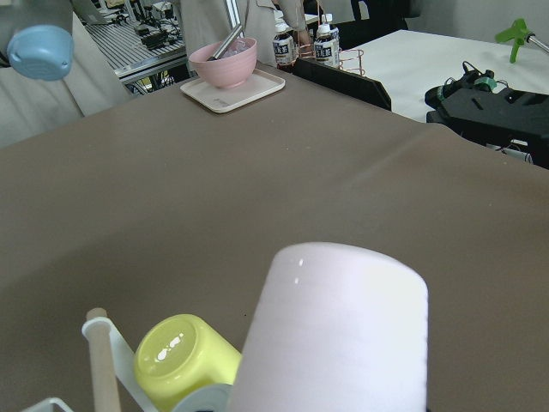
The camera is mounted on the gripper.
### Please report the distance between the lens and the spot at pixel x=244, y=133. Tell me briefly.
89.1 cm.

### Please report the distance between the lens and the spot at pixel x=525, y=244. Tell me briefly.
48.2 cm.

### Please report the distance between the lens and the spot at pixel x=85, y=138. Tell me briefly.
106.4 cm.

